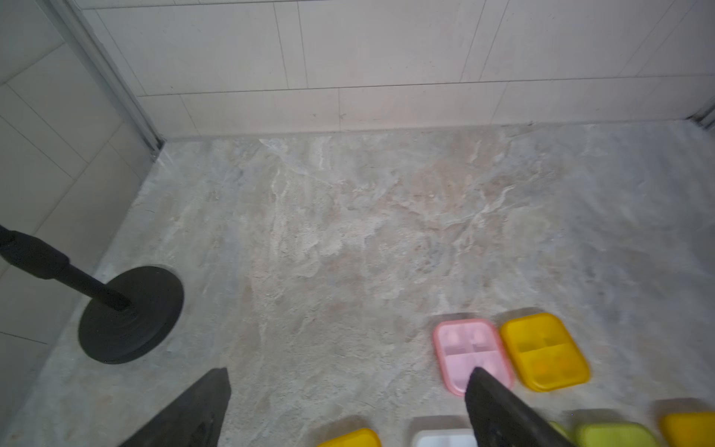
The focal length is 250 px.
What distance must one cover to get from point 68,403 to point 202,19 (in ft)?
1.653

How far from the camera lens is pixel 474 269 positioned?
34.3cm

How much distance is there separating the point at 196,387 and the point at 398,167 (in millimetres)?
433

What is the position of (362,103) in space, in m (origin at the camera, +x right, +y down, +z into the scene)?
(0.031, -0.247, 0.502)

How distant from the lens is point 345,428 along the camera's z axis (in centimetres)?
24.8

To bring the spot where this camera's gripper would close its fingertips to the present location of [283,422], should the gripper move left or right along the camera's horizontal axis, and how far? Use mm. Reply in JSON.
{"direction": "left", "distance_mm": 63}

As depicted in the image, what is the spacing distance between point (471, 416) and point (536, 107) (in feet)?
2.092

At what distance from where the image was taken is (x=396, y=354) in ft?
0.933

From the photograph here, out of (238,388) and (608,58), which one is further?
(608,58)

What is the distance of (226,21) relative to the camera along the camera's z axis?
1.294 feet

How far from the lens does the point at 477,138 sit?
50.2 cm

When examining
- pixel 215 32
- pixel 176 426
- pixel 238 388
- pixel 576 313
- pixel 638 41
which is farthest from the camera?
pixel 638 41

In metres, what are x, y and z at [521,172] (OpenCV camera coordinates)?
(0.315, -0.105, 0.449)

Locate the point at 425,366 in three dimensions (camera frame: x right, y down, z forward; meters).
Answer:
(0.087, 0.137, 0.277)

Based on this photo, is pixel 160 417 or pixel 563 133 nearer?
pixel 160 417

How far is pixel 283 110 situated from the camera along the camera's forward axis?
50.7 cm

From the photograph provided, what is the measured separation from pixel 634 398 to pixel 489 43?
50.2cm

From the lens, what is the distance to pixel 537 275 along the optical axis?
1.104 ft

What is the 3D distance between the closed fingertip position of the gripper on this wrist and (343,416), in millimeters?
200

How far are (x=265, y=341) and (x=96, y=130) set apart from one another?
17.65 inches

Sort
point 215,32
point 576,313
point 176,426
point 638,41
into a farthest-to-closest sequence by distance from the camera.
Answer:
1. point 638,41
2. point 215,32
3. point 576,313
4. point 176,426

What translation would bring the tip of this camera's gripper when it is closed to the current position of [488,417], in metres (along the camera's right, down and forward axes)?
(0.045, 0.005, -0.015)

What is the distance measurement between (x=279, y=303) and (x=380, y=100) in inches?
16.06

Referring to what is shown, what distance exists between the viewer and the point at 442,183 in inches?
17.03

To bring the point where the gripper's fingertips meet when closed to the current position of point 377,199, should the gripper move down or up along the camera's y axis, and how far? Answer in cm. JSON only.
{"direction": "up", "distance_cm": 10.4}

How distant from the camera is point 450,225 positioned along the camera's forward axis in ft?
1.257

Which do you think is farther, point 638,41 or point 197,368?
point 638,41
